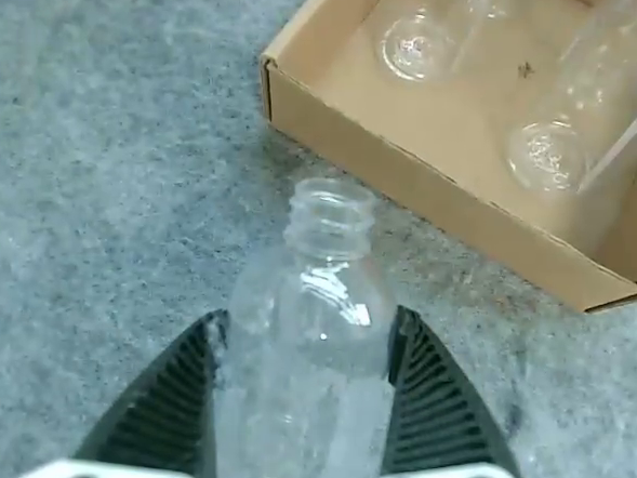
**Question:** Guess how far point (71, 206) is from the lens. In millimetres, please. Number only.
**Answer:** 191

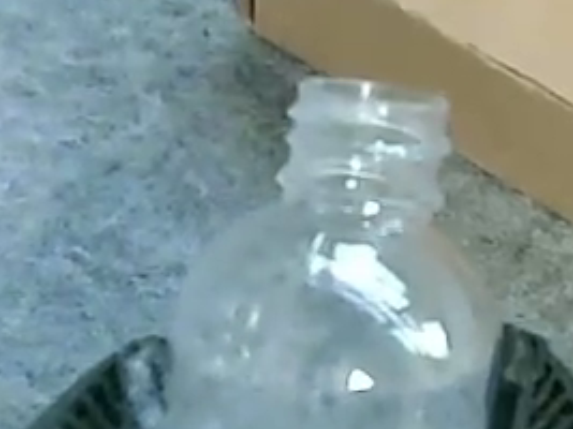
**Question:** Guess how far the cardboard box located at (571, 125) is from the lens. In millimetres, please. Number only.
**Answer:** 163

